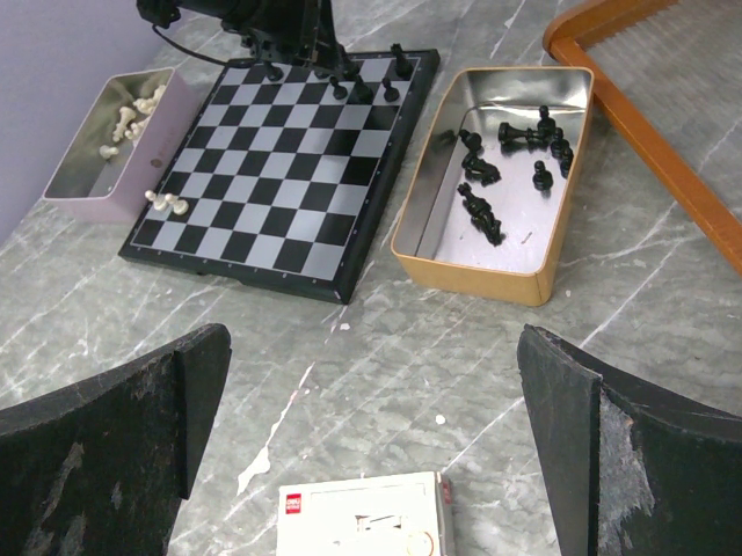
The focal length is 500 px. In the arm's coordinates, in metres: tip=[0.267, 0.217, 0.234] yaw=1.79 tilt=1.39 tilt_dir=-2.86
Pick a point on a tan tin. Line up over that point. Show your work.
Tan tin: pixel (558, 220)
Going straight down, the gripper lands at: (491, 461)
Error right in the image ≈ 0.067 m
Error up in the image ≈ 0.145 m
Image right, in the arm's axes = (cos(yaw), sin(yaw)) = (cos(1.79), sin(1.79)) = (-0.217, 0.976)
Image up, in the arm's axes = (-sin(yaw), cos(yaw)) = (-0.976, -0.217)
Move = error right × image right + error up × image up = 0.067 × (-0.217, 0.976) + 0.145 × (-0.976, -0.217) = (-0.156, 0.034) m
Goal = tip + move = (0.267, 0.217) + (-0.156, 0.034) = (0.111, 0.251) m
Distance to move = √((-0.156)² + 0.034²) = 0.160 m
Lined up already (within 0.02 m)? 0.160 ≥ 0.02, so no
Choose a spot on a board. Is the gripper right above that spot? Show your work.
Board: pixel (274, 151)
Going straight down, the gripper lands at: (491, 461)
Error right in the image ≈ -0.192 m
Error up in the image ≈ 0.312 m
Image right, in the arm's axes = (cos(yaw), sin(yaw)) = (cos(1.79), sin(1.79)) = (-0.217, 0.976)
Image up, in the arm's axes = (-sin(yaw), cos(yaw)) = (-0.976, -0.217)
Move = error right × image right + error up × image up = -0.192 × (-0.217, 0.976) + 0.312 × (-0.976, -0.217) = (-0.263, -0.255) m
Goal = tip + move = (0.267, 0.217) + (-0.263, -0.255) = (0.004, -0.038) m
Distance to move = √((-0.263)² + (-0.255)²) = 0.366 m
Lined up (within 0.02 m)? 0.366 ≥ 0.02, so no
